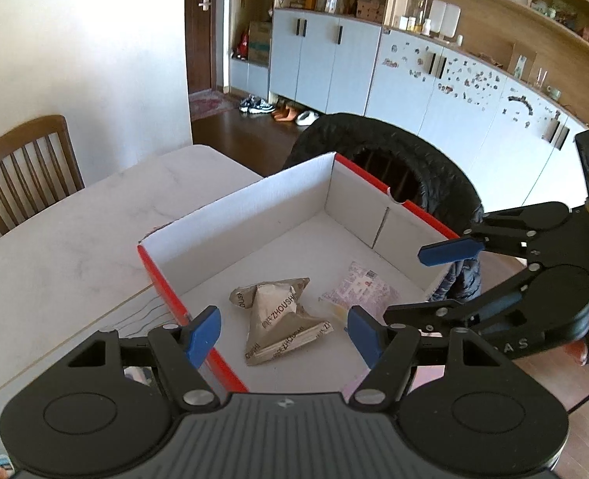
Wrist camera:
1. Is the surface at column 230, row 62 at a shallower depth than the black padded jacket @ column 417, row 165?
no
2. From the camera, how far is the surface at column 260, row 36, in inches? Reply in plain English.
Seen from the camera, the surface at column 260, row 36 lies at a depth of 82.0 inches.
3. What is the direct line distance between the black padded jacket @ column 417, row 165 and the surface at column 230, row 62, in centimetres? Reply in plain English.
From the black padded jacket @ column 417, row 165 to the surface at column 230, row 62 it is 266.7 centimetres.
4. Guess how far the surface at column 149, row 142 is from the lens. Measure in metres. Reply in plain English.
Seen from the camera, the surface at column 149, row 142 lies at a depth of 1.111 metres.
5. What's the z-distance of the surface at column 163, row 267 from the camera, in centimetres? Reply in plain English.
The surface at column 163, row 267 has a depth from the camera of 27.8 centimetres.
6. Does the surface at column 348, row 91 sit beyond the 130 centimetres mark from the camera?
yes
